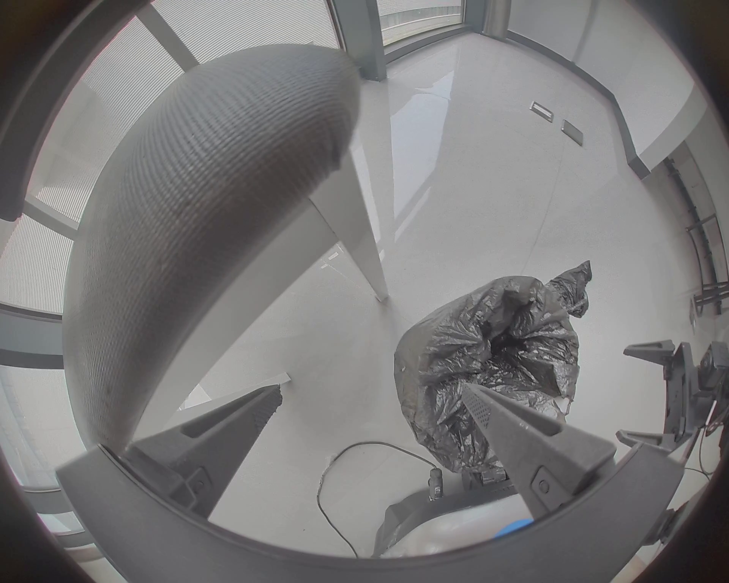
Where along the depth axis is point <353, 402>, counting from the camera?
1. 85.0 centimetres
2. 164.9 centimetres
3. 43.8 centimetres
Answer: 3.
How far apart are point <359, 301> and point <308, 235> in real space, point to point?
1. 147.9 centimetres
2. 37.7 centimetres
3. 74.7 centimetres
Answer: 2.
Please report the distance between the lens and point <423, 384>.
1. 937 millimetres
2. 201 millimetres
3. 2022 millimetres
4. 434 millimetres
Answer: 2.
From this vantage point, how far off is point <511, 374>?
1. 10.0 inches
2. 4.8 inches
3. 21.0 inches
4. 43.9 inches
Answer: 1.
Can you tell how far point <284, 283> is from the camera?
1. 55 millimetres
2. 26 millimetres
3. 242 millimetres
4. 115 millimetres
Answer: 4.
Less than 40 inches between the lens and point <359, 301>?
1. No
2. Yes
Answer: 2.
